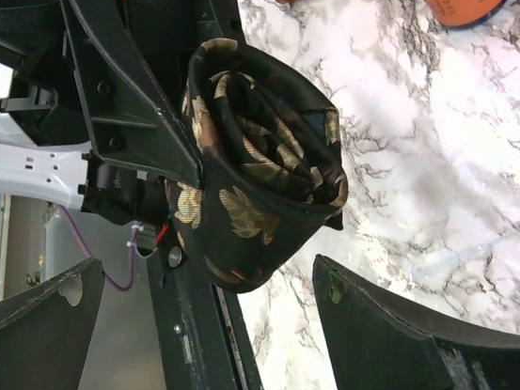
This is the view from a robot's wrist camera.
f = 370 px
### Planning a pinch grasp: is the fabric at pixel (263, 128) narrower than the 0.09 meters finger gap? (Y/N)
Y

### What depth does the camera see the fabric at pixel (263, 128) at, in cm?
17.1 centimeters

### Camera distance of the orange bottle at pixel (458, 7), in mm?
290 millimeters

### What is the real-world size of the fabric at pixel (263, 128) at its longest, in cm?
10.6 centimeters

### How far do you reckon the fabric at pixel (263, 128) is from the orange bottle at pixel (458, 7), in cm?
24.2 centimeters

